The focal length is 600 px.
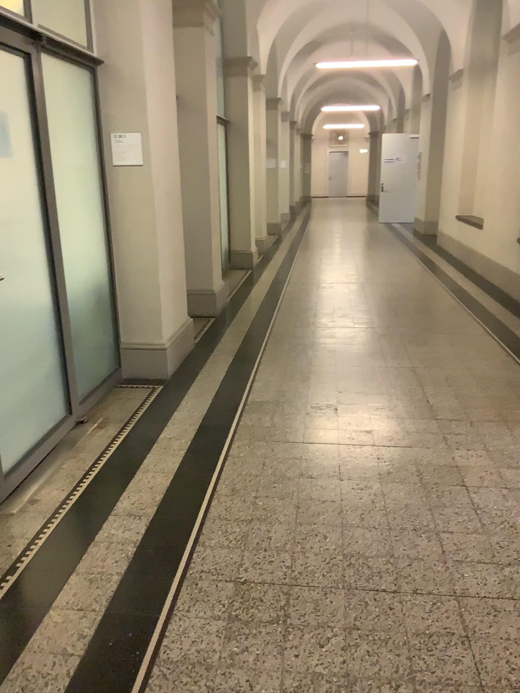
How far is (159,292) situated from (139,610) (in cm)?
265

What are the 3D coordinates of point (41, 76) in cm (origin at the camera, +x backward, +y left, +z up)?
(-307, 113, 139)

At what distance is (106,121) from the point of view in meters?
4.06

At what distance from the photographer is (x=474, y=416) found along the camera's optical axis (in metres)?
3.72

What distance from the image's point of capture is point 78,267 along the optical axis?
380 cm

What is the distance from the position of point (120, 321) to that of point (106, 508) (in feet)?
6.65

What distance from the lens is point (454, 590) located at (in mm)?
2185

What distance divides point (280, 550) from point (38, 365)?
1.64 metres

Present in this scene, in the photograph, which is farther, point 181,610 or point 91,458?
point 91,458

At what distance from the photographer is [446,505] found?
8.96 feet

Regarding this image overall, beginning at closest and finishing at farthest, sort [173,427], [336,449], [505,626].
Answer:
[505,626] < [336,449] < [173,427]

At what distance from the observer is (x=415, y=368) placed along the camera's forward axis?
14.9 feet

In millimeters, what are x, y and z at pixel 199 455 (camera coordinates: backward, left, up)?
(-3270, 334, -597)

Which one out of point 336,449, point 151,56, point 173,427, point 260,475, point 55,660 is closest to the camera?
point 55,660

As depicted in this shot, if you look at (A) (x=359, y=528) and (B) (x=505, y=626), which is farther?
(A) (x=359, y=528)

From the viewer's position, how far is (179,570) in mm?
2308

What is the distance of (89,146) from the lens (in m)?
3.99

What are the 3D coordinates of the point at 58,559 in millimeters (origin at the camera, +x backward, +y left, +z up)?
(-2392, 805, -851)

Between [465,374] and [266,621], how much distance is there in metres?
2.91

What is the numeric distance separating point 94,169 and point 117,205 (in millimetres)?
285

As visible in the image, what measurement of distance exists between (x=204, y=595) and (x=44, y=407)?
1575mm

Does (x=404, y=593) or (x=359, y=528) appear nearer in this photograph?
(x=404, y=593)

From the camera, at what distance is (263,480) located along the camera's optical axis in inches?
118
